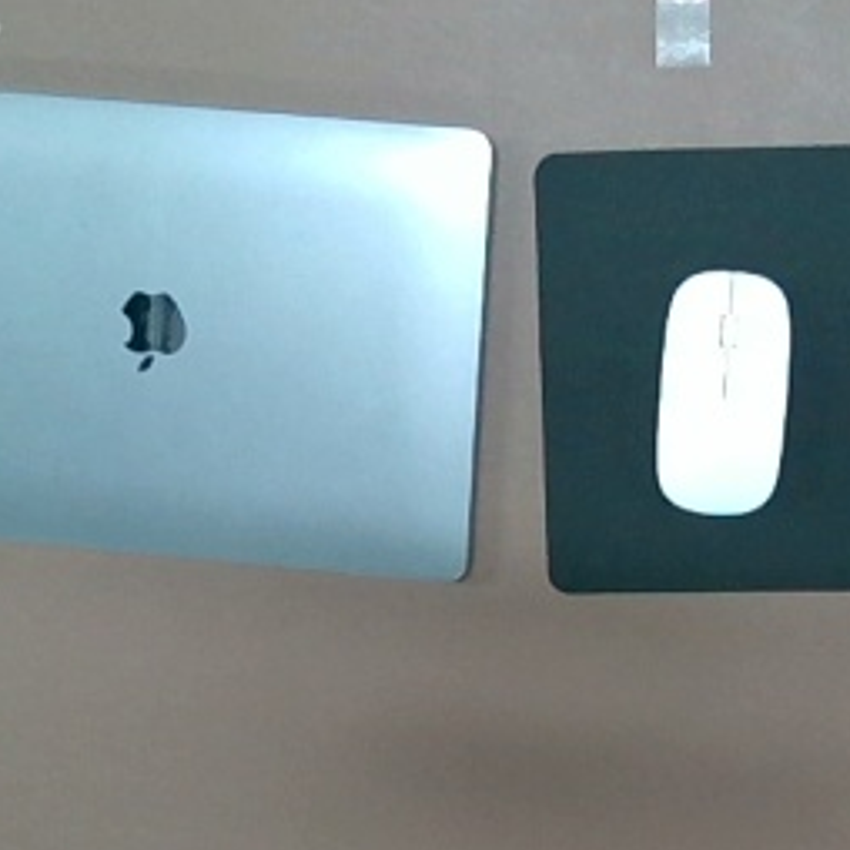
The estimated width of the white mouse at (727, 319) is 6 cm.
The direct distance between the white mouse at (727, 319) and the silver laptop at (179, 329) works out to 26 cm.
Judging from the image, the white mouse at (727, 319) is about 11 cm long.
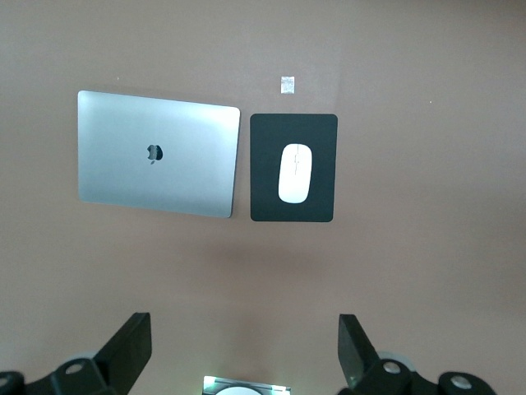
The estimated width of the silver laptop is 21 cm.
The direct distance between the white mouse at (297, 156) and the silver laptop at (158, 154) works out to 26 cm.
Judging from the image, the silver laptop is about 30 cm long.
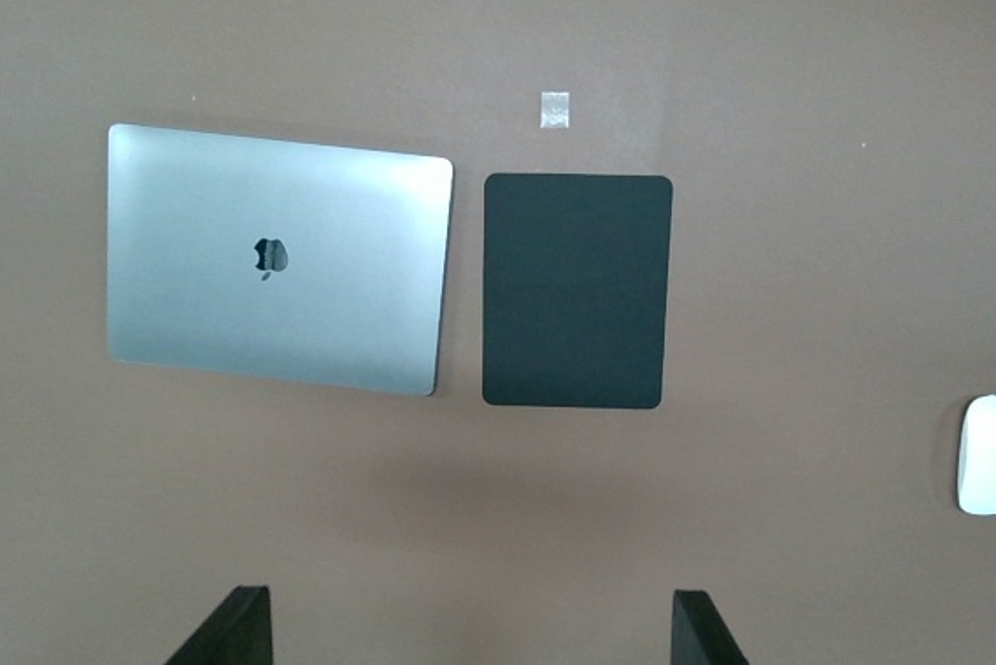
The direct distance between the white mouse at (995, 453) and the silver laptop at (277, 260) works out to 66 cm.
